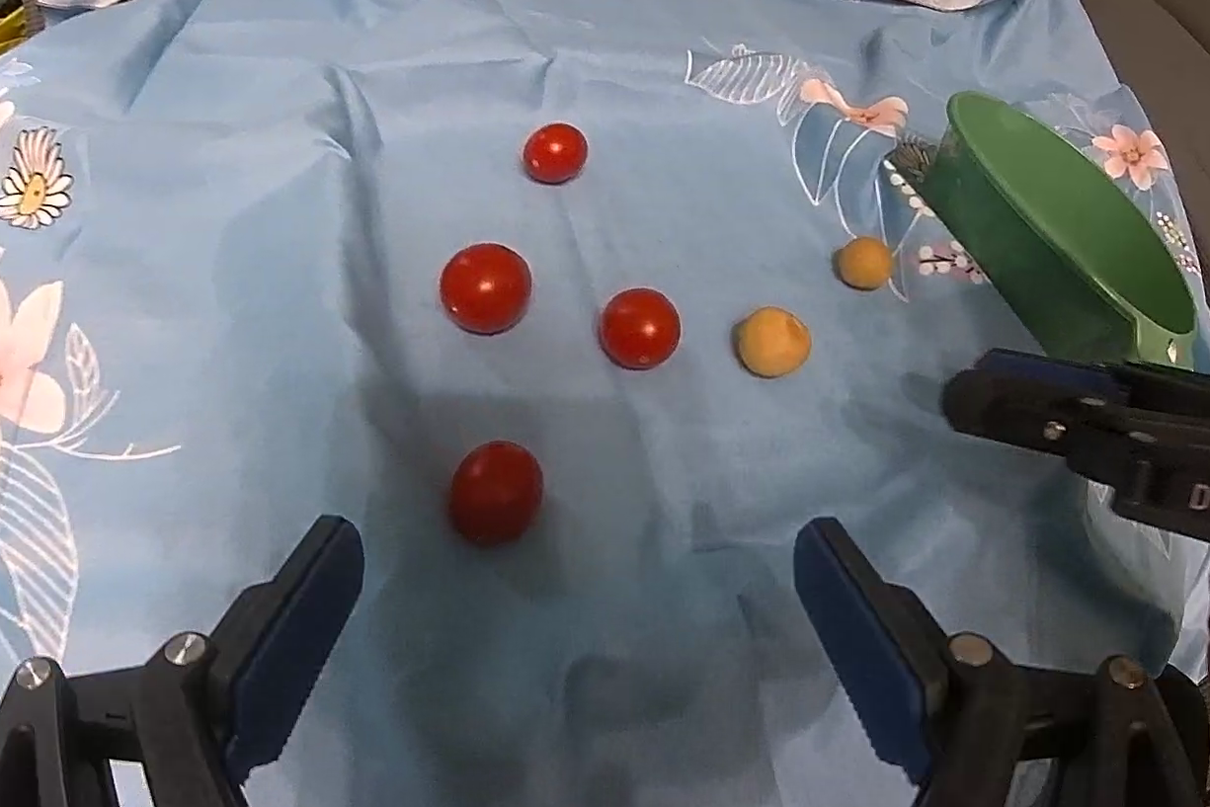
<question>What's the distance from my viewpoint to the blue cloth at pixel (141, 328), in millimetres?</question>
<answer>Approx. 177 millimetres.</answer>
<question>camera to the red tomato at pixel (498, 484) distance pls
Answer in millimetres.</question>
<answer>Approx. 158 millimetres.</answer>
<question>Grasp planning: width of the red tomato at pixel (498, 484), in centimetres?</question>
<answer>Approx. 2.6 centimetres.</answer>
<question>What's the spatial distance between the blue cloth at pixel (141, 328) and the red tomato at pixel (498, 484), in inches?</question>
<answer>Approx. 5.8 inches.</answer>
